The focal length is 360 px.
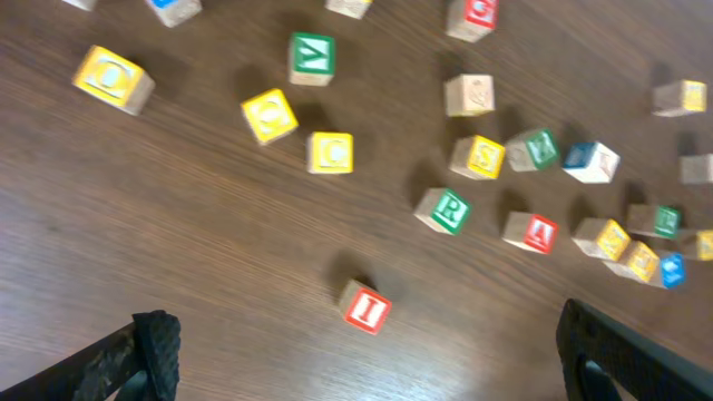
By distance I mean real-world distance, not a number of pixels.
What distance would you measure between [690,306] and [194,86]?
0.60 meters

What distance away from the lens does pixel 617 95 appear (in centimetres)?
40.6

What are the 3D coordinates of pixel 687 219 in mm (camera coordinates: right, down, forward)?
(408, 23, 441)

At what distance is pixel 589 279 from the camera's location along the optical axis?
0.40 metres

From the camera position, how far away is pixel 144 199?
0.27m

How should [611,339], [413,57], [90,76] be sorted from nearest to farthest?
[611,339]
[90,76]
[413,57]

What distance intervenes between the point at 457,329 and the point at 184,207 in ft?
0.88

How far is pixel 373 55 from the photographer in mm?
321

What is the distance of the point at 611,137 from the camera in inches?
15.88

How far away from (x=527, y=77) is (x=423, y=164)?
0.15 metres

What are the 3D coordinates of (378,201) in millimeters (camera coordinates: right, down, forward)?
(19, 0, 324)

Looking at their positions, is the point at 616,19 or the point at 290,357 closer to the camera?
the point at 290,357

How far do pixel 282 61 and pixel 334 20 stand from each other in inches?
2.35

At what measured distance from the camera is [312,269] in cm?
30.9

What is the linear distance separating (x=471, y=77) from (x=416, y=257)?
16.9 centimetres

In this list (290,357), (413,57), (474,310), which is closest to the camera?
(290,357)

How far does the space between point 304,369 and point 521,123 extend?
31.5 cm

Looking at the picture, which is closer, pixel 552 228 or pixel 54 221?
pixel 54 221

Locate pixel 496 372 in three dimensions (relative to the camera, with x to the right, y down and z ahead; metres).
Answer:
(0.141, 0.173, 0.363)

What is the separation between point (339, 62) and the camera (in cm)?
31.2

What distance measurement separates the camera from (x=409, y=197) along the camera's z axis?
33.3 centimetres

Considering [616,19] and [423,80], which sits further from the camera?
[616,19]

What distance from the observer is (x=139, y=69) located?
243mm
